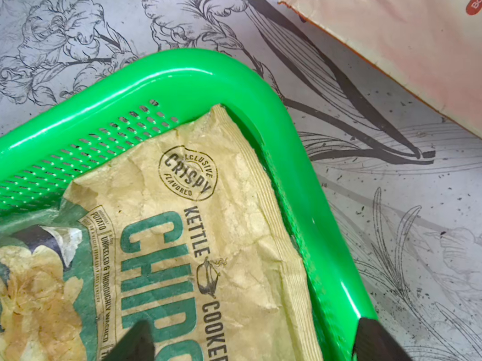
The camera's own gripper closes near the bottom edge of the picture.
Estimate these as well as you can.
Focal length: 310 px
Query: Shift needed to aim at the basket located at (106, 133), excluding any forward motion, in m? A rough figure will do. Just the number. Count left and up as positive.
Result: (0.10, 0.02)
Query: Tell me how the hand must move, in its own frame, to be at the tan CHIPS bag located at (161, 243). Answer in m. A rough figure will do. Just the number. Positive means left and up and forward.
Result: (0.07, -0.07, 0.13)
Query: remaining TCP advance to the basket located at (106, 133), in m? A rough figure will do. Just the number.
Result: 0.12
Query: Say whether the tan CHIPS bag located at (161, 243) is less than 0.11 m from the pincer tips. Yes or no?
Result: No
